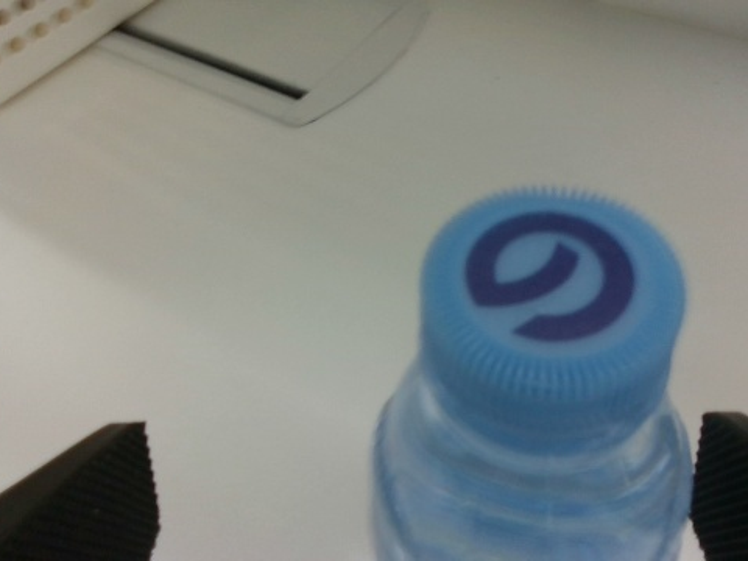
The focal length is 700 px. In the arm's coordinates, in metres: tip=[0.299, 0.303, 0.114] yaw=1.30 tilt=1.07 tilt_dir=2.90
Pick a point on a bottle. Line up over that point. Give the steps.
Bottle: pixel (533, 457)
Where the gripper would land: below the picture
Error right in the picture ≈ 0.032 m
Error up in the picture ≈ 0.057 m
Picture right, in the arm's axes = (cos(yaw), sin(yaw)) = (cos(1.30), sin(1.30)) = (0.267, 0.964)
Picture up, in the arm's axes = (-sin(yaw), cos(yaw)) = (-0.964, 0.267)
Move = error right · picture right + error up · picture up = 0.032 · (0.267, 0.964) + 0.057 · (-0.964, 0.267) = (-0.046, 0.046) m
Target = tip + move = (0.299, 0.303) + (-0.046, 0.046) = (0.253, 0.349) m
Length of the move = √((-0.046)² + 0.046²) = 0.065 m
Lined up before moving (within 0.02 m)? 0.065 ≥ 0.02, so no
